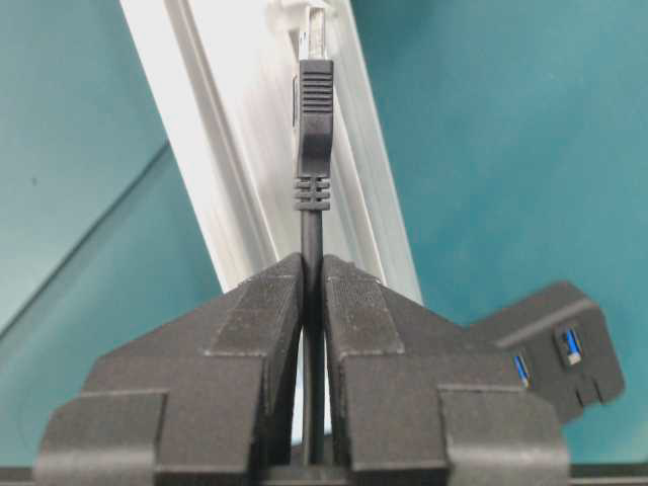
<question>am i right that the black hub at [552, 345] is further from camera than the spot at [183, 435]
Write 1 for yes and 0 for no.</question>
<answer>1</answer>
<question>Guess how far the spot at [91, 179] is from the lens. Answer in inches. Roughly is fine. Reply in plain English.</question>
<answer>Seen from the camera, the spot at [91, 179] lies at a depth of 8 inches.</answer>
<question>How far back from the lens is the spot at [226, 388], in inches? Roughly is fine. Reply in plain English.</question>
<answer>The estimated depth of the spot at [226, 388] from the camera is 3 inches.</answer>
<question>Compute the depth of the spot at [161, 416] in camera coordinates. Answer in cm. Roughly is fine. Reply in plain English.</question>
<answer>Relative to the camera, the spot at [161, 416] sits at a depth of 7 centimetres.</answer>
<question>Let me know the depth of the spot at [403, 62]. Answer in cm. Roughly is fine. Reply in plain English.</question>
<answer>The camera is separated from the spot at [403, 62] by 22 centimetres.</answer>
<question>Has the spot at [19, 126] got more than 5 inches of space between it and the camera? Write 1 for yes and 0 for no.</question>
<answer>1</answer>
